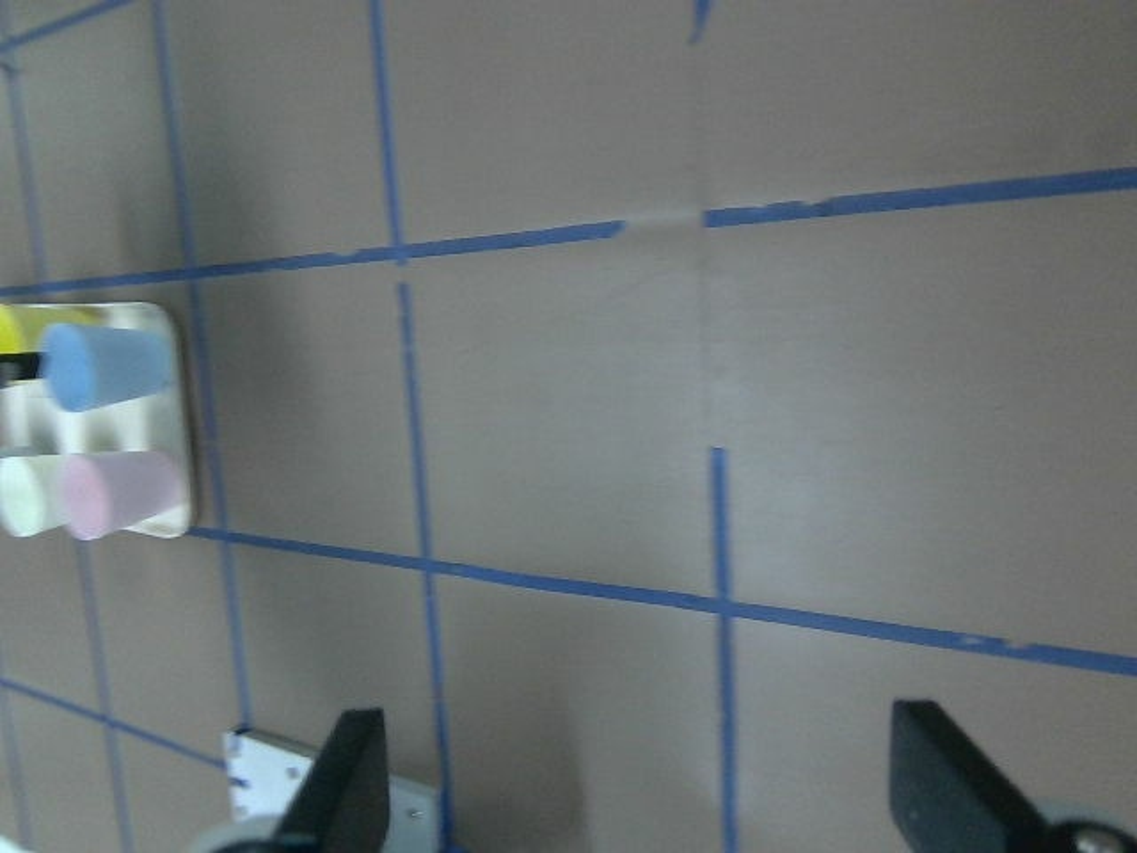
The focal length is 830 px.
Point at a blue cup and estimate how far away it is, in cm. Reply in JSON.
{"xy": [100, 365], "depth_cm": 69.1}
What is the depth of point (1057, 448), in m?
0.415
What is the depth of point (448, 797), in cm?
66.3
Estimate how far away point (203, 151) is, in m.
0.697
